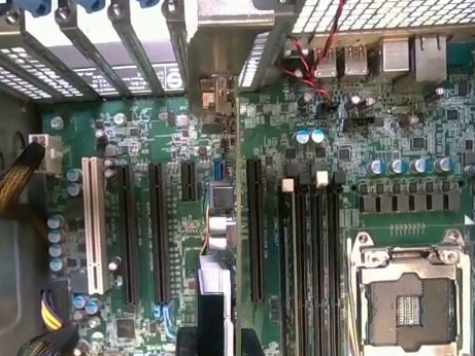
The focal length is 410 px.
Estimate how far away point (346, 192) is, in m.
0.255
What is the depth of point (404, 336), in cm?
25.6
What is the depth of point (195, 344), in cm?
14.0
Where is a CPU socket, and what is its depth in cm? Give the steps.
Pixel: (410, 291)
Edge pixels: (349, 312), (470, 309)
Size in pixels = sqrt((470 - 349)**2 + (312 - 309)**2) = 121 px
Real size ~ 7.5 cm
Depth = focal length * real size / size in pixels = 410 * 7.5 / 121 = 25.4 cm
